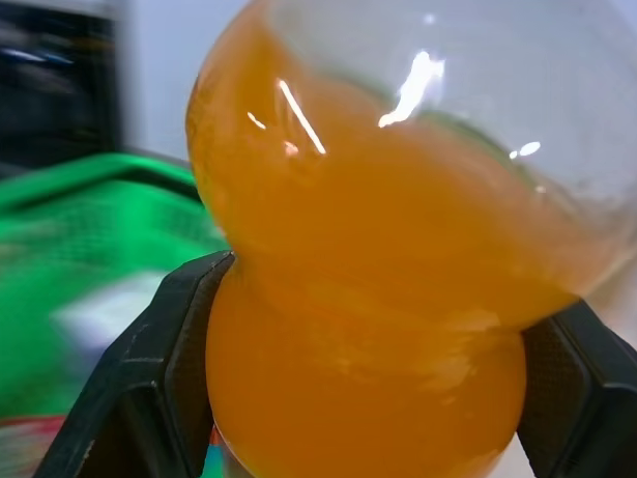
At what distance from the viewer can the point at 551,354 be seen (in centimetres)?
6.7

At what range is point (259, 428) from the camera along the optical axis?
0.210ft

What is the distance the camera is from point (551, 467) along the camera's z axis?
0.066 meters

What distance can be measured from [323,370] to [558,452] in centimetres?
4.1

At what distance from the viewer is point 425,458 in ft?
0.209

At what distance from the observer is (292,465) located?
0.205 ft

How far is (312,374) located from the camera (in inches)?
2.44

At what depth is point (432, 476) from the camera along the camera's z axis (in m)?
0.064

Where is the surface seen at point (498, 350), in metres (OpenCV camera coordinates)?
(0.029, 0.018, 0.066)

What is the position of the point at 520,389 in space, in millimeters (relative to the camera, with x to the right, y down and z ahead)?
(34, 26, 69)

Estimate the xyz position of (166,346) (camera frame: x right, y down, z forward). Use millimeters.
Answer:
(-23, 16, 61)

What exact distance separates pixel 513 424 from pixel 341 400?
0.031 meters

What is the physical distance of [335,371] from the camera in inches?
2.44

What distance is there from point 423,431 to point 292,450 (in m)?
0.021

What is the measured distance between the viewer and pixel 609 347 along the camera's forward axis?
0.064m
